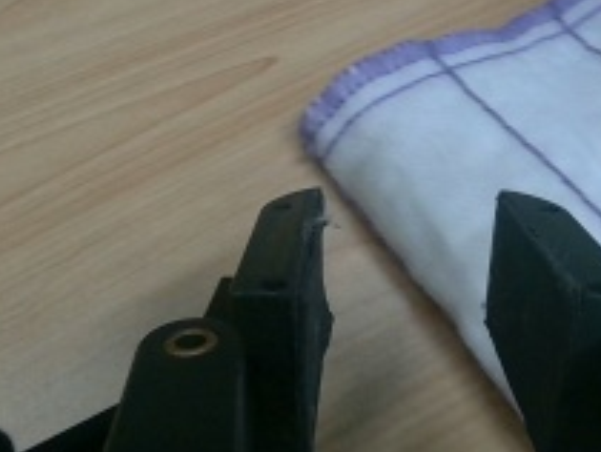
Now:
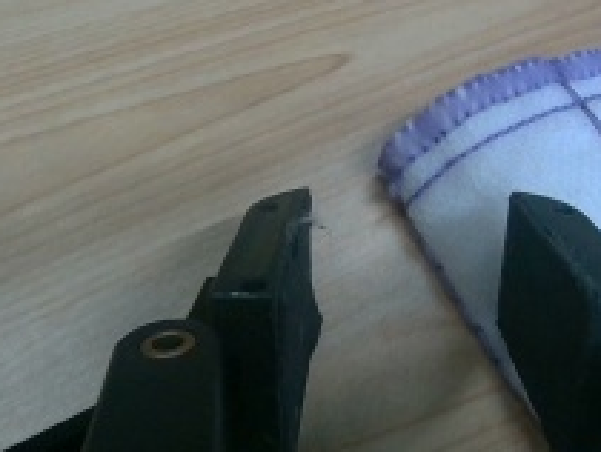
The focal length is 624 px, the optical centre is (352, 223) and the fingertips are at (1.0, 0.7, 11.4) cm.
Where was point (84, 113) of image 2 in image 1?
[73, 119]
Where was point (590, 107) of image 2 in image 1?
[457, 72]
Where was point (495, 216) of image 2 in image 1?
[387, 156]
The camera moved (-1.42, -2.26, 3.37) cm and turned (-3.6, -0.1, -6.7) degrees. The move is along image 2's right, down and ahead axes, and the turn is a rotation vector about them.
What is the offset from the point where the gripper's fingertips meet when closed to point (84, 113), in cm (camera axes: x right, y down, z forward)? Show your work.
In image 1: (73, 119)
Lens distortion: small
With the camera's turn undone = (73, 119) rotated by (3.6, 0.1, 6.7) degrees = (87, 46)
Parallax in y = 46 - 113 = -67 px
Pixels from centre = 46 - 223 = -177 px
Depth = (focal length × move down - pixels from centre × move ahead) / parallax = (624 × (-2.26) - (-177) × 3.37) / (-67) = (-1410.24 - (-596.49)) / (-67) = -813.75 / (-67) = 12.1 cm
Right of the camera = (x - centre x) × depth / focal length = (84 - 352) × 12.1 / 624 = -5.2 cm
Down from the camera = (y - centre y) × depth / focal length = (113 - 223) × 12.1 / 624 = -2.1 cm
Offset = (right, down, depth) - fingertips = (-5.2, -2.1, 12.1) - (1.0, 0.7, 11.4) = (-6.2, -2.8, 0.7) cm
Between the fingers? no
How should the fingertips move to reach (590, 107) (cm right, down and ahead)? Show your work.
In image 1: (457, 72)
Lens distortion: small
With the camera's turn undone = (457, 72) rotated by (3.6, 0.1, 6.7) degrees = (479, 44)
Parallax in x = 479 - 590 = -111 px
Pixels from centre = 479 - 352 = 127 px
Depth = (focal length × move right - pixels from centre × move ahead) / parallax = (624 × (-1.42) - 127 × 3.37) / (-111) = (-886.08 - 427.99) / (-111) = -1314.07 / (-111) = 11.8 cm
Right of the camera = (x - centre x) × depth / focal length = (590 - 352) × 11.8 / 624 = 4.5 cm
Down from the camera = (y - centre y) × depth / focal length = (107 - 223) × 11.8 / 624 = -2.2 cm
Offset = (right, down, depth) - fingertips = (4.5, -2.2, 11.8) - (1.0, 0.7, 11.4) = (3.5, -2.9, 0.4) cm
Between the fingers? no
